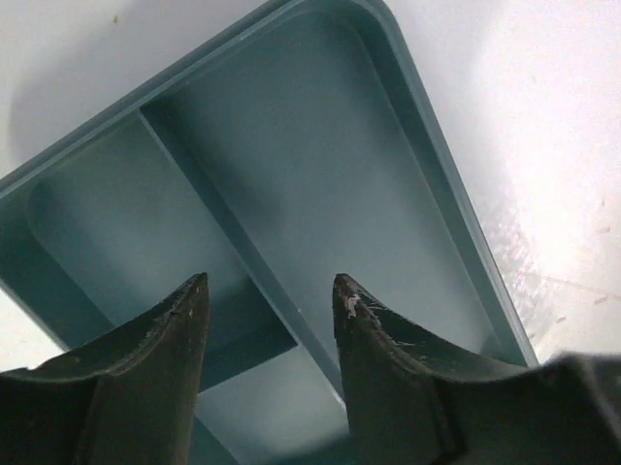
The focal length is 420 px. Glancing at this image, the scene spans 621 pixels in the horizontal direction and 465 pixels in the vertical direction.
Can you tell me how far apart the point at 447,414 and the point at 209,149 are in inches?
5.01

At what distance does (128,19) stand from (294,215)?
0.091 metres

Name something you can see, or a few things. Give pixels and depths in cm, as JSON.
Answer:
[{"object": "teal tray", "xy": [296, 165], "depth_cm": 16.1}]

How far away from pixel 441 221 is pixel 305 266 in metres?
0.059

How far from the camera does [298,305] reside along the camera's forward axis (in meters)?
0.186

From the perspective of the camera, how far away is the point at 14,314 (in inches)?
6.84

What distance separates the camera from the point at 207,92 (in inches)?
5.76

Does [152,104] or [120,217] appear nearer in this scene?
[152,104]

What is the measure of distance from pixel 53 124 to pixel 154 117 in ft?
0.141

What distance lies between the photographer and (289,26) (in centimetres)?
14.1

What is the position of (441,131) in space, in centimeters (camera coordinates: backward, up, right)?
(-16.2, 3.8, 4.9)

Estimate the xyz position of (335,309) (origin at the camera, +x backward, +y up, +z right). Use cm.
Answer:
(-13.9, -2.5, 0.8)

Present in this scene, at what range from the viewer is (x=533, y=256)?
0.192 metres

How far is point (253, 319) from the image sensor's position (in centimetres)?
18.4

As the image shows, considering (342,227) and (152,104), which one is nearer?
(152,104)

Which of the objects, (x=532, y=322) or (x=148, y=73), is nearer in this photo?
(x=148, y=73)

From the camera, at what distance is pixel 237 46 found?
0.139m

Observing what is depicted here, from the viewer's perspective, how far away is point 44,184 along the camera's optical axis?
152 mm
